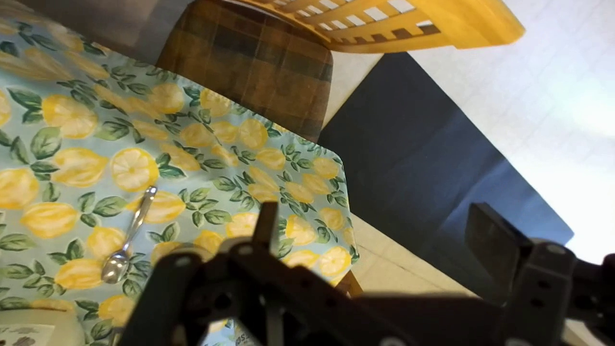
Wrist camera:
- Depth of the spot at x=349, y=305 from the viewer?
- around 8.4 cm
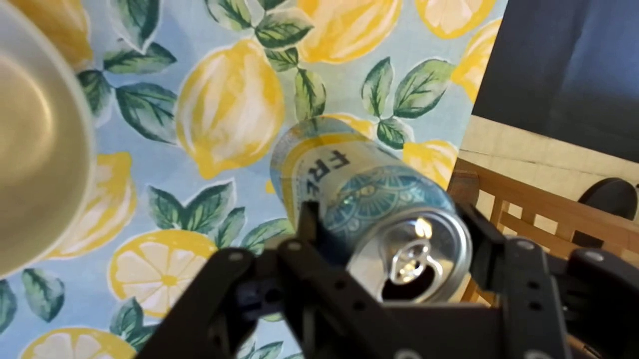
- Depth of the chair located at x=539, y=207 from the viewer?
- around 63.8 cm
